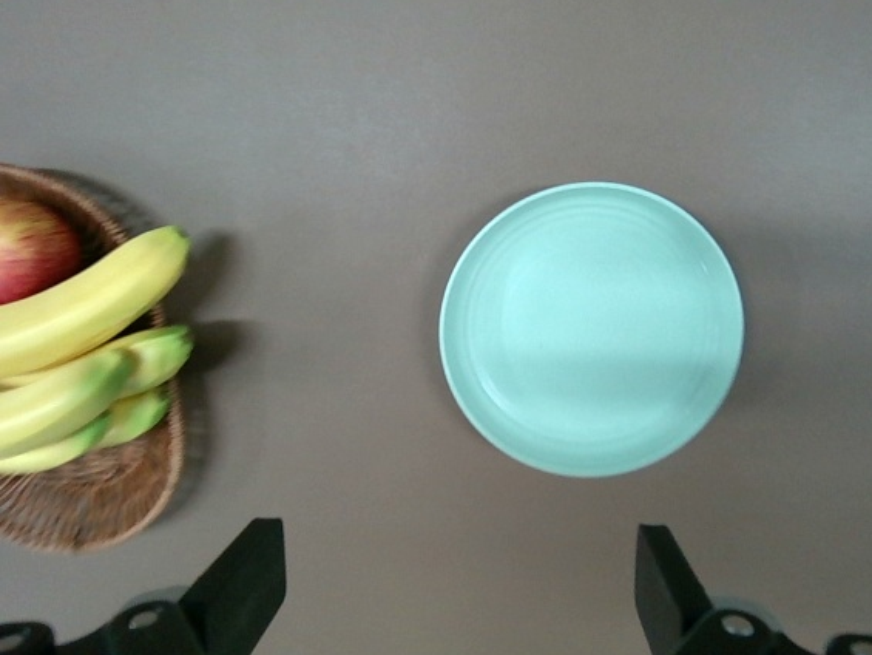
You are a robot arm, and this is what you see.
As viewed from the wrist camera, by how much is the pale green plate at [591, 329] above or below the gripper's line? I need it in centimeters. 4.1 up
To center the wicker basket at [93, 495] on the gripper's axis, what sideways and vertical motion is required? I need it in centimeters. 30.2 to the left / 8.9 down
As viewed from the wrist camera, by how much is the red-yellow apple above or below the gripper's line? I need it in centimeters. 9.5 up
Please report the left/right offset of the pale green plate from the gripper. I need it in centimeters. 7.4 to the right
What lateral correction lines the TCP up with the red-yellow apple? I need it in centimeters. 27.3 to the left
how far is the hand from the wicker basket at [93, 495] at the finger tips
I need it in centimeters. 42.4
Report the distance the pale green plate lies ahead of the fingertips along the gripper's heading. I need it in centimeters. 25.6
